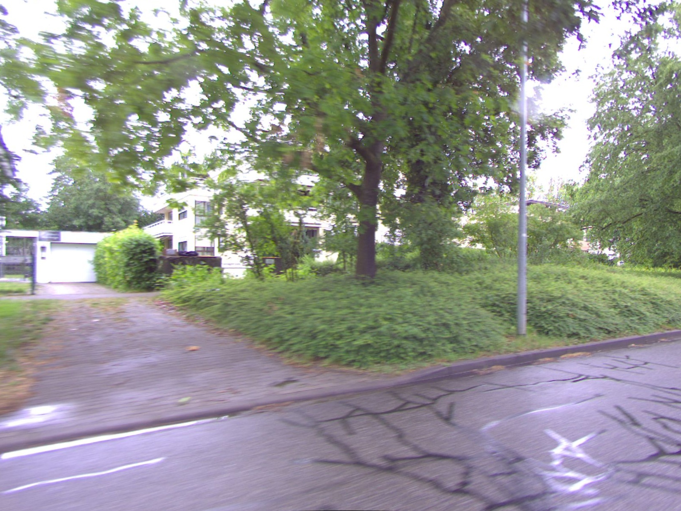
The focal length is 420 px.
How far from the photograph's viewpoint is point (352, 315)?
7.06 meters

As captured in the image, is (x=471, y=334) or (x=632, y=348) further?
(x=632, y=348)

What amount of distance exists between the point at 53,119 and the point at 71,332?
5.48m

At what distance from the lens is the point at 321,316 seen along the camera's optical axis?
23.6 ft

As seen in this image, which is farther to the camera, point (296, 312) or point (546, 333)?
point (546, 333)

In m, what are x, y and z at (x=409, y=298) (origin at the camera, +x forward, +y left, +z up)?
(7.74, -1.28, -0.77)

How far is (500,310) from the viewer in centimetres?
905

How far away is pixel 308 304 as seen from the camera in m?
8.03

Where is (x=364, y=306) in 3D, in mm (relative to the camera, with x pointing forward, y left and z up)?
(7364, -416, -870)

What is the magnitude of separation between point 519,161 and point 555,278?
3881mm

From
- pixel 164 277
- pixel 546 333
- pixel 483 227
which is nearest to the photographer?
pixel 546 333

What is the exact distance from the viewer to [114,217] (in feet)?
146

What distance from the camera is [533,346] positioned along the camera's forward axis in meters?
7.55

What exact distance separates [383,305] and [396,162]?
14.8 feet

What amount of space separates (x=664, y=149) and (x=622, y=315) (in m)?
10.2

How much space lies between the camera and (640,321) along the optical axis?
10062mm

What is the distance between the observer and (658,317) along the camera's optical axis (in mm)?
10605

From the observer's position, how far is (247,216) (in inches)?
665

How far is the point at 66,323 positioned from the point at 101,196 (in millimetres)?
41869

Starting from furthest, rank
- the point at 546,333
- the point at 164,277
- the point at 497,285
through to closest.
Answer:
1. the point at 164,277
2. the point at 497,285
3. the point at 546,333

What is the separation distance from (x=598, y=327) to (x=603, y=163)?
16622 mm

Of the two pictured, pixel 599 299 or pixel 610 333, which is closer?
pixel 610 333

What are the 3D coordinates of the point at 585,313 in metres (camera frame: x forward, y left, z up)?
(9.00, -5.31, -1.20)
